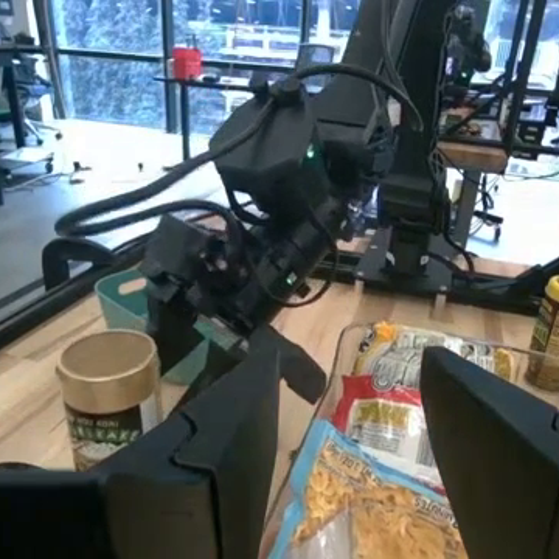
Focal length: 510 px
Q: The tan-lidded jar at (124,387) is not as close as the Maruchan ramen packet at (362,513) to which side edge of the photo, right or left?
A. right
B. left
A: A
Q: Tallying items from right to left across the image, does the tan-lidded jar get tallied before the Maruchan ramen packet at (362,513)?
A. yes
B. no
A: B
